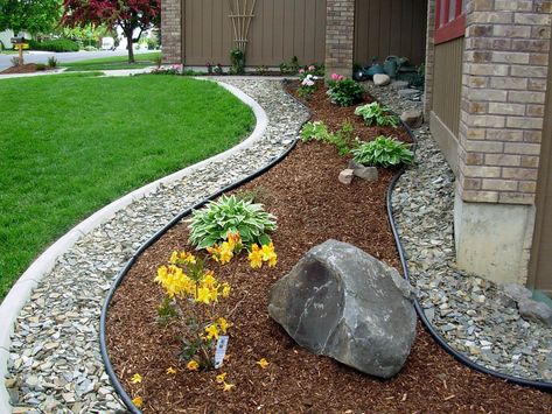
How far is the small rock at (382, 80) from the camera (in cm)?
1026.2
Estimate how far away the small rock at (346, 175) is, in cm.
555.5
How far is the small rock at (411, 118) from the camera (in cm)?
757.4
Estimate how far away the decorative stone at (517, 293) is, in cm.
412.7
